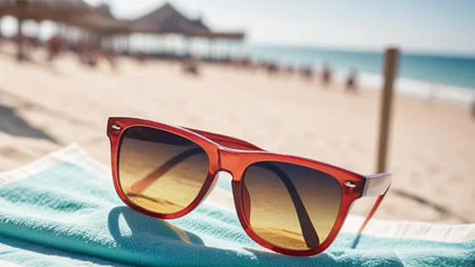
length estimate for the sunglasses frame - 5.8 inches
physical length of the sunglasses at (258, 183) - 5.6 inches
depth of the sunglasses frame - 13.0 inches
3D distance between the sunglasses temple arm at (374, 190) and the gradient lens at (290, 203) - 1.7 inches
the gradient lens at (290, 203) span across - 2.1 inches
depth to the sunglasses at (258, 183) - 12.9 inches
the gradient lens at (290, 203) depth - 12.8 inches
